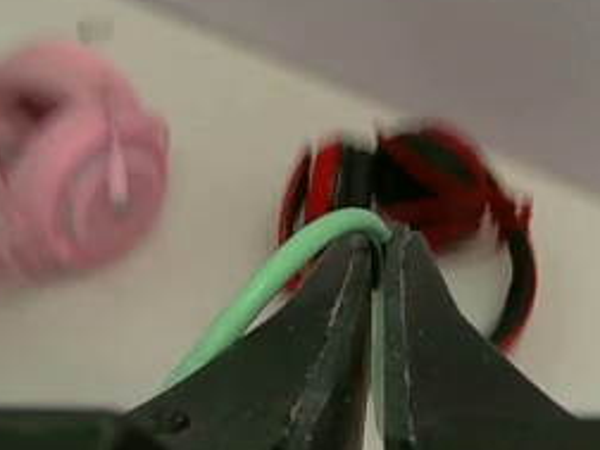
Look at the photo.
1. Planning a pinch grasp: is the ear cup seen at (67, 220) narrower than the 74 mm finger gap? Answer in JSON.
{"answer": false}
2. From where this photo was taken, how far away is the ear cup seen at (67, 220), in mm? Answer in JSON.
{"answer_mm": 554}
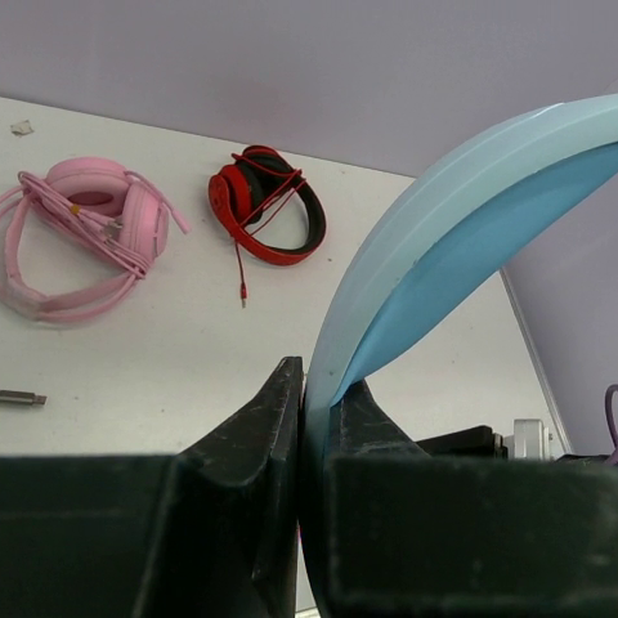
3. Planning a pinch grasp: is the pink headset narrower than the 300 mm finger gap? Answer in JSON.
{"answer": true}
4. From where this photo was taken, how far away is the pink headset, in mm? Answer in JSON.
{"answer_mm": 602}
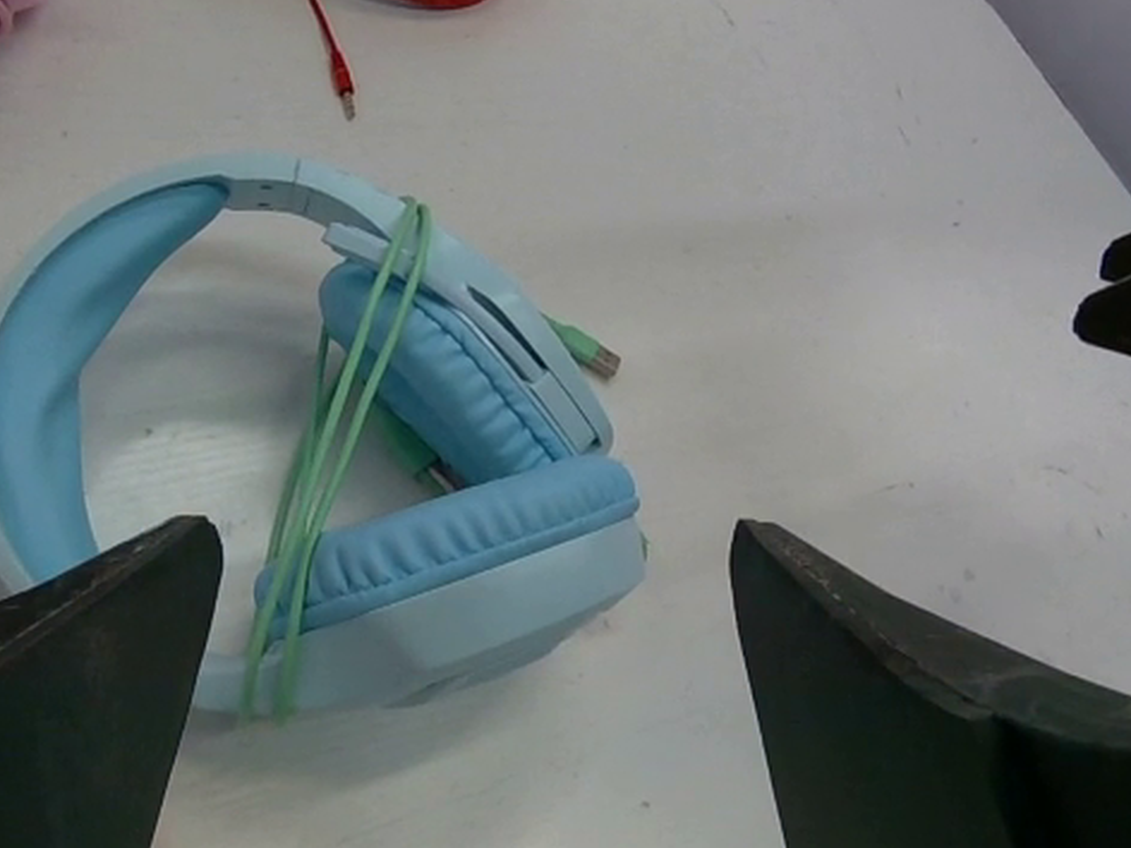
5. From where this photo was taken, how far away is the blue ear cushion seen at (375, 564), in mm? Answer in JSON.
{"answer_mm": 243}
